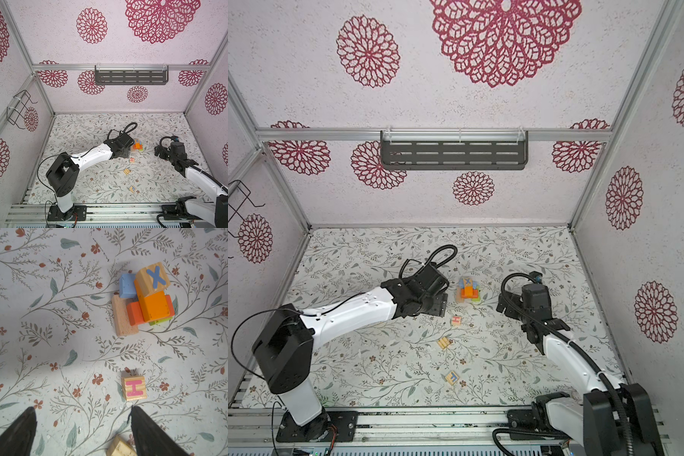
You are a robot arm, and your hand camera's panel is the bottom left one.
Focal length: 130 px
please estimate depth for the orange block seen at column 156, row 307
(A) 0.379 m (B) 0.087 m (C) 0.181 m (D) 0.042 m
(C) 0.181 m
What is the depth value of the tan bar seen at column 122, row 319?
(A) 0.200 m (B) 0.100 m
(A) 0.200 m
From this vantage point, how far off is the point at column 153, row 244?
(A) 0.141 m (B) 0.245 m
(B) 0.245 m
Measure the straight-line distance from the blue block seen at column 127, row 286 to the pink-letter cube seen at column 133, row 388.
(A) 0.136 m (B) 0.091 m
(A) 0.136 m
